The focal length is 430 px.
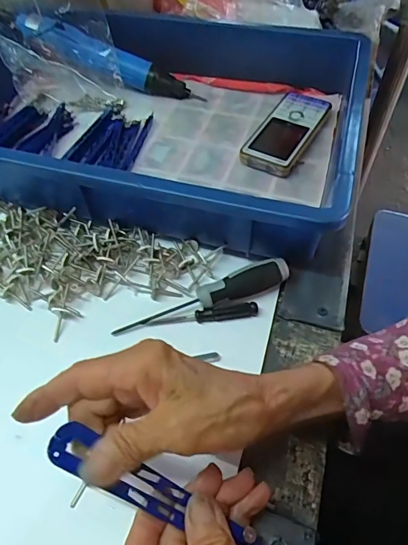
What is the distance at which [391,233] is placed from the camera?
44.58 inches

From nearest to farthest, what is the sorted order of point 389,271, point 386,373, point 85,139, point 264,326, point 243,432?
point 243,432
point 386,373
point 264,326
point 85,139
point 389,271

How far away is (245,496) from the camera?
0.770 feet

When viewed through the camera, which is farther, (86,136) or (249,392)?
(86,136)

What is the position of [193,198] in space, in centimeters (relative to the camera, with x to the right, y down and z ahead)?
(-0.8, -5.6, 32.4)

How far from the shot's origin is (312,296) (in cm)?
35.4

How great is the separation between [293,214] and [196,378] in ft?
0.479

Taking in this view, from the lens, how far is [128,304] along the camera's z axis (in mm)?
356

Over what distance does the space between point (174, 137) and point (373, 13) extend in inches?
15.54

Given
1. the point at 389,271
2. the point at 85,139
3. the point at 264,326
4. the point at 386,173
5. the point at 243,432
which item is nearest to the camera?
the point at 243,432

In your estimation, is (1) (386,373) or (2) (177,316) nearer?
(1) (386,373)

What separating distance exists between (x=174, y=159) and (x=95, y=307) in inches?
7.67

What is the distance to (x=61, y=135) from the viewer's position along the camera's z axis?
1.597 feet

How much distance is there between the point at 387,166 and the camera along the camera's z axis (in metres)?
1.554

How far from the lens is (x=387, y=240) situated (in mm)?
1124

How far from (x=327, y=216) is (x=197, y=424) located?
17.6 cm

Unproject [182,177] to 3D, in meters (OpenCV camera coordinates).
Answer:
(-0.022, -0.099, 0.444)

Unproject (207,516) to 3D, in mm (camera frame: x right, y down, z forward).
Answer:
(2, 123, 215)

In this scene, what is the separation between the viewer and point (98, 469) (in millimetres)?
208

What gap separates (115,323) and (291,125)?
0.944 feet

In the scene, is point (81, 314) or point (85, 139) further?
point (85, 139)

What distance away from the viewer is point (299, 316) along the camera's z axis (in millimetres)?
343

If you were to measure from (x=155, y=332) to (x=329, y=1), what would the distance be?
62.3 cm
